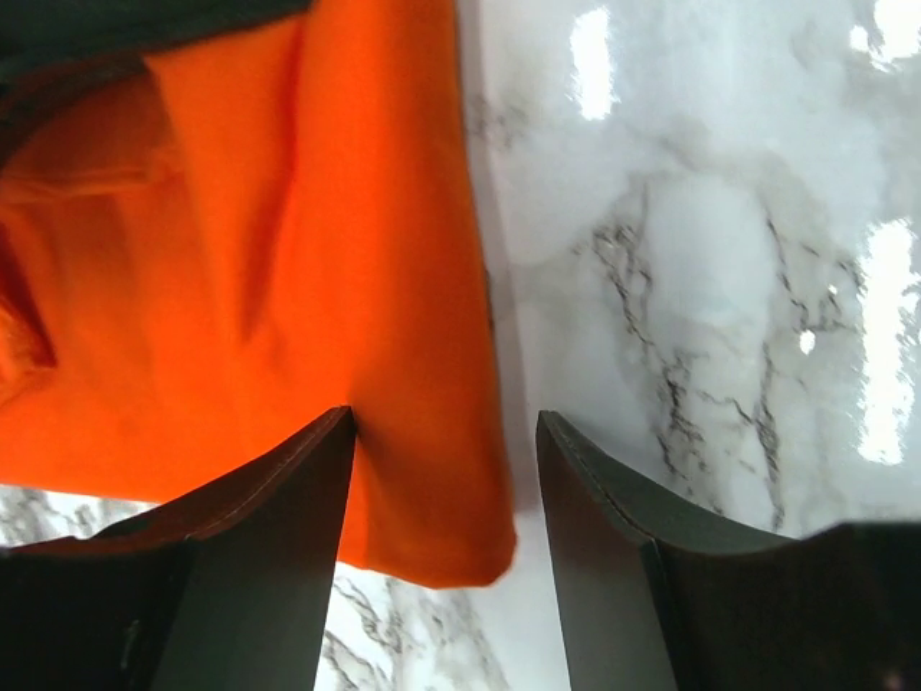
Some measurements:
**Question:** Please report the distance between the fingertips and the orange fabric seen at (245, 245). (Unit: centimetres)
**Answer:** 7.0 centimeters

